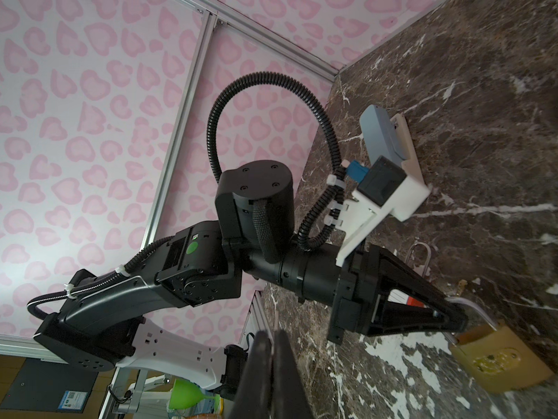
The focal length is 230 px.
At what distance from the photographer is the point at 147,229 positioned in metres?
0.677

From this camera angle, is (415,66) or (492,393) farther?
(415,66)

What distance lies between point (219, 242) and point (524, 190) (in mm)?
297

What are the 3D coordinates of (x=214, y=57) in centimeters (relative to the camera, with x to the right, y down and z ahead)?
(-19.1, -41.7, 68.3)

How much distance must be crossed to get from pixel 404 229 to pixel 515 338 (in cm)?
16.4

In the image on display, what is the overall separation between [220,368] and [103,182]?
0.580 m

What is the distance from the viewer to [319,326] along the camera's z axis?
1.474 ft

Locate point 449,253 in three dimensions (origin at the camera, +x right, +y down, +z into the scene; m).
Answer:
(0.191, 0.046, 0.272)

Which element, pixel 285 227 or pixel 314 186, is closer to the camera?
pixel 285 227

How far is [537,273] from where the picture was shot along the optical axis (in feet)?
0.666

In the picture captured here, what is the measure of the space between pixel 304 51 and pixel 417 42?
374 millimetres

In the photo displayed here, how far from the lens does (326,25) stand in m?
0.588

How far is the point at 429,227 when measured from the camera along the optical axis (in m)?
0.303

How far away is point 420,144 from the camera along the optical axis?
0.352m

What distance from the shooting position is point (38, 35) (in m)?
0.569

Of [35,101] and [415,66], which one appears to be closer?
[415,66]

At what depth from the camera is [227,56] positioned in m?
0.692

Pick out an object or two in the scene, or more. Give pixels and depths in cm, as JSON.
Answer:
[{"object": "brass padlock", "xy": [501, 357], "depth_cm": 18.7}]
